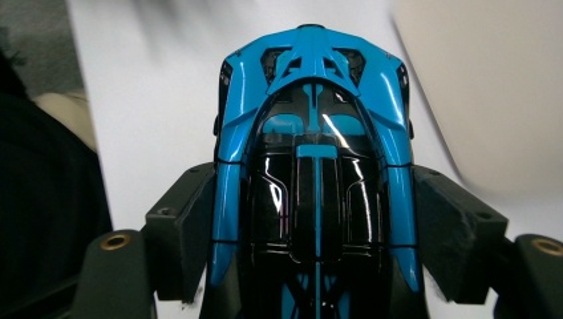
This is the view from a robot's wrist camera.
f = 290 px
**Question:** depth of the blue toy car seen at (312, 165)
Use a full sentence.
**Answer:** The distance between the lens and the blue toy car seen at (312, 165) is 8.7 centimeters.

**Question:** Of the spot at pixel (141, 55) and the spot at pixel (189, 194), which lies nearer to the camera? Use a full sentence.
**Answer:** Looking at the spot at pixel (141, 55) and the spot at pixel (189, 194), what sits nearer the lens is the spot at pixel (189, 194).

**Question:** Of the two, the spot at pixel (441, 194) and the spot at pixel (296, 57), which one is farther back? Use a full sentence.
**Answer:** Of the spot at pixel (441, 194) and the spot at pixel (296, 57), the one with the larger depth is the spot at pixel (296, 57).

